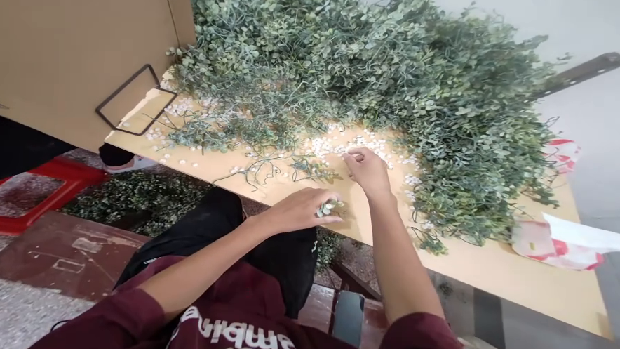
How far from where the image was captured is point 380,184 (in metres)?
0.421

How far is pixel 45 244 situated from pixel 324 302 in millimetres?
675

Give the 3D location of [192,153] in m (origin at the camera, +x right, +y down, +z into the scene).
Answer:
(-0.225, -0.052, 0.397)

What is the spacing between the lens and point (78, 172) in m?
0.890

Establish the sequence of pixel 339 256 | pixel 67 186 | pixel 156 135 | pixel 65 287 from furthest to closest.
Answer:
pixel 339 256, pixel 67 186, pixel 65 287, pixel 156 135

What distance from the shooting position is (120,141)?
36.4 centimetres

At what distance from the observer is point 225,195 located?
61.9 cm

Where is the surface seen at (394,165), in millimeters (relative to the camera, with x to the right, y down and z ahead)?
(199, -34, 568)

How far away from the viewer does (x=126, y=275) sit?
46.8 cm

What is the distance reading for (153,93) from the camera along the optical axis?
1.293 ft

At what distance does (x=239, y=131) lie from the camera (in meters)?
0.430

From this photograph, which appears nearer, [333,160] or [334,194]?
[334,194]

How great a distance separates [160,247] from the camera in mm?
475

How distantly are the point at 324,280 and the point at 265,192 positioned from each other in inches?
40.05

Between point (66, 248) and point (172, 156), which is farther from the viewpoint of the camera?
point (66, 248)

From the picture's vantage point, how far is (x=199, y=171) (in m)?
0.394

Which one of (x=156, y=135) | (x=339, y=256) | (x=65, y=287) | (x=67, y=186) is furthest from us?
(x=339, y=256)

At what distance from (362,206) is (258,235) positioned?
0.767 feet

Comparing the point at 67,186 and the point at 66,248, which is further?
the point at 67,186

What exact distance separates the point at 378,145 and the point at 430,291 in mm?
363

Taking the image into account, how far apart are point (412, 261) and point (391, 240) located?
43 millimetres

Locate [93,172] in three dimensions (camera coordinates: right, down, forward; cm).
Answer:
(-102.0, -0.8, 93.4)

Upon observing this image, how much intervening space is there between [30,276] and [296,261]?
56.1 cm
